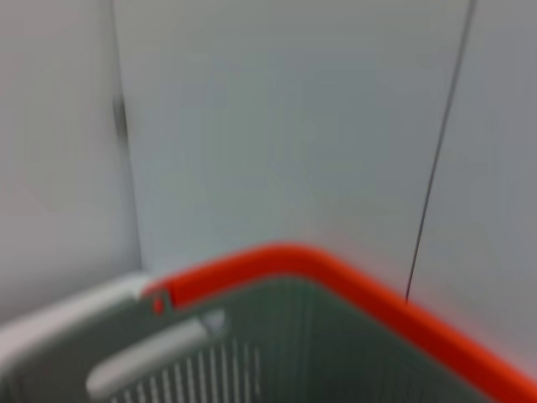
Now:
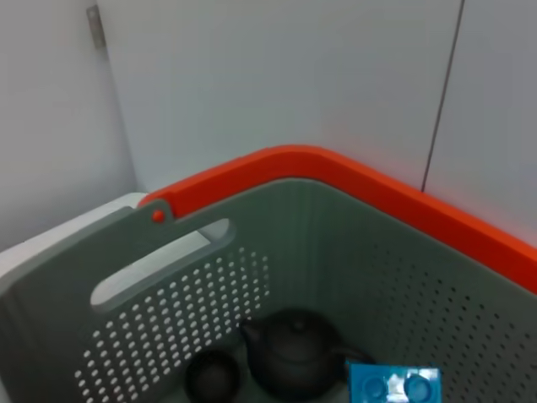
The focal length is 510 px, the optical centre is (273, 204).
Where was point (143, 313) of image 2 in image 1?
[135, 402]
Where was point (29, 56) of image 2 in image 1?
[55, 148]
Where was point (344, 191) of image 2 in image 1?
[336, 291]
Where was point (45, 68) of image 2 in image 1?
[68, 159]
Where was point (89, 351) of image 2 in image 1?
out of view
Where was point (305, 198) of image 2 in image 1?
[298, 296]
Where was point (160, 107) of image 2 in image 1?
[171, 200]
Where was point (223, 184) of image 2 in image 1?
[221, 278]
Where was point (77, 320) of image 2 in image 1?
out of view
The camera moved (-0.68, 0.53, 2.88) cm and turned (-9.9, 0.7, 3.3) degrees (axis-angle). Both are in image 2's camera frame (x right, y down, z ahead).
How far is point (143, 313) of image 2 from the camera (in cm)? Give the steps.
In image 1: (135, 402)
Lens distortion: small
Corrected for the turn = (135, 402) rotated by (9.9, -0.7, -3.3) degrees = (144, 314)
Shift in x = 144 − 143 = 1 px, too small to triangulate
Estimated depth ≈ 37.5 cm
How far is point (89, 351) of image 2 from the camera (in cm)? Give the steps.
In image 1: out of view, so can't triangulate
Estimated depth ≈ 34.9 cm
